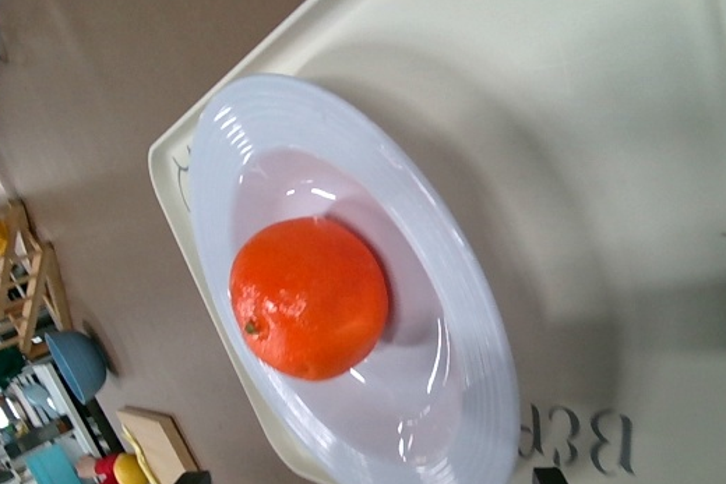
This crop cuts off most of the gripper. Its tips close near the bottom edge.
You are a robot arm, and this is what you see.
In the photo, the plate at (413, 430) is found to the right of the gripper.
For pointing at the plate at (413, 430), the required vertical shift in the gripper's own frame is down.
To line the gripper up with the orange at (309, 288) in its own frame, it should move 2.8 centimeters left and 5.0 centimeters up.
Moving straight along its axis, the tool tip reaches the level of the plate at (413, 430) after 10.3 centimeters.
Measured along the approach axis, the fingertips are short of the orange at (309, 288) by 5.6 centimeters.
